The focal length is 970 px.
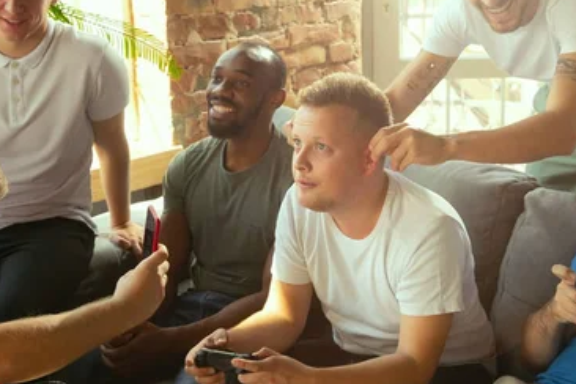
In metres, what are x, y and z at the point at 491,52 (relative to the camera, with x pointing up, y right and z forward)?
(0.38, 0.55, 2.59)

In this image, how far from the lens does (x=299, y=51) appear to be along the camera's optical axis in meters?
3.98

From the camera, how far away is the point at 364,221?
2.04 metres

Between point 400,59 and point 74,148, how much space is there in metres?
2.09

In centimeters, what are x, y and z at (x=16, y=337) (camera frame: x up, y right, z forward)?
(-25, -47, 172)

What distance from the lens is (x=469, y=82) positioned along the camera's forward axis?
477cm

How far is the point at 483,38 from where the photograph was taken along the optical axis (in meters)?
2.57

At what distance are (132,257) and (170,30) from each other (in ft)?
3.43

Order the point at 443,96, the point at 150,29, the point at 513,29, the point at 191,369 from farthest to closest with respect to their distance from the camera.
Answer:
the point at 443,96, the point at 150,29, the point at 513,29, the point at 191,369

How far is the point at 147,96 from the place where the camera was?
3.65 metres

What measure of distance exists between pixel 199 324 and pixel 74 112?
2.22ft

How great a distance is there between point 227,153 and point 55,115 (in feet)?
1.52

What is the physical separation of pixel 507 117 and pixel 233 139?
2.62m

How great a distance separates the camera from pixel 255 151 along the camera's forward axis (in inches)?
102

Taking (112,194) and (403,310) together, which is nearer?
(403,310)

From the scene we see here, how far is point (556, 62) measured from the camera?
2391mm

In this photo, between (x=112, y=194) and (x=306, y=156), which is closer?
(x=306, y=156)

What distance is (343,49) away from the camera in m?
4.16

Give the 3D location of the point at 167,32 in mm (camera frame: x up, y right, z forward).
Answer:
(568, -427, 3477)

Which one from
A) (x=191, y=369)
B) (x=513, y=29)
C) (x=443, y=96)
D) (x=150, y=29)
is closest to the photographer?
(x=191, y=369)

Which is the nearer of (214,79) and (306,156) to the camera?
(306,156)

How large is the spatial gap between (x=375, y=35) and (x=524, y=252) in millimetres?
2267

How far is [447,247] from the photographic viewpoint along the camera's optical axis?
6.35 feet
